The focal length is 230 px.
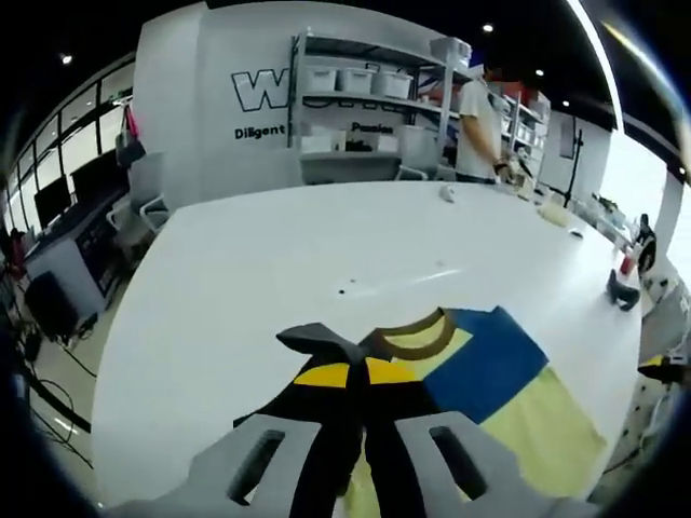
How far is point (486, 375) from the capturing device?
0.804 ft

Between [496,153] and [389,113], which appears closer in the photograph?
[496,153]

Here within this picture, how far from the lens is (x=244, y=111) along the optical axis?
1.777m

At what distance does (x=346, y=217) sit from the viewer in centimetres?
63.1

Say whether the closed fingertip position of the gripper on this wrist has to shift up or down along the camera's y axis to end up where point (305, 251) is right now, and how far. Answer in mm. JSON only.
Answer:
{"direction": "up", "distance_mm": 65}

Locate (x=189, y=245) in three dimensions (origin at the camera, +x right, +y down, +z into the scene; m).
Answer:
(-0.415, -0.034, 0.486)

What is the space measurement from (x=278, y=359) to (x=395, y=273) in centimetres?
26.7

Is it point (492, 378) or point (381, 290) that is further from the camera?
point (381, 290)

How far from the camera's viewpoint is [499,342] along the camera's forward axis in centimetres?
28.8

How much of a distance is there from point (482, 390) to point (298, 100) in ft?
6.364

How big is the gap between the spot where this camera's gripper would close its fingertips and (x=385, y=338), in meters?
0.195

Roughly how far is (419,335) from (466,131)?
125.3cm

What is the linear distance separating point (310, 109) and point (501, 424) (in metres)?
2.642

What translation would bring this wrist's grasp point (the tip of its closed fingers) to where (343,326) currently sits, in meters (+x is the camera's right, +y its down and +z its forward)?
(-0.007, 0.049, 0.202)

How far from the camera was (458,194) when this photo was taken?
91.5cm

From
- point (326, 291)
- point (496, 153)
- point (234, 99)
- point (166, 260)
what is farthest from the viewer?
point (234, 99)

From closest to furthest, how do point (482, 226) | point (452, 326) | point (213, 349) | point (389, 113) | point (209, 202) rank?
point (213, 349) → point (452, 326) → point (482, 226) → point (209, 202) → point (389, 113)

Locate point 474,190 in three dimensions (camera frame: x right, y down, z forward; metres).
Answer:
(0.645, -0.354, 1.026)

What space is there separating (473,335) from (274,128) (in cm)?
244.8

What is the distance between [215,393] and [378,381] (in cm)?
25.5

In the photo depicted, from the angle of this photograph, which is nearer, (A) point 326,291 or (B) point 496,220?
(A) point 326,291

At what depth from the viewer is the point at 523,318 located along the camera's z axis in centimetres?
33.1

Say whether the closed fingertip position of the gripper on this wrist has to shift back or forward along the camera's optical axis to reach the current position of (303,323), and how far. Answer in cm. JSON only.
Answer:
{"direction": "forward", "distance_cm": 20.1}

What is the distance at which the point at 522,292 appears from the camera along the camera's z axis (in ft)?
1.282

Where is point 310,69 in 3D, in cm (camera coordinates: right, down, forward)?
(-32.5, -154.9, 137.9)

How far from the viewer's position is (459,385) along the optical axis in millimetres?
237

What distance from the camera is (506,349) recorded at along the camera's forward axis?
0.276 metres
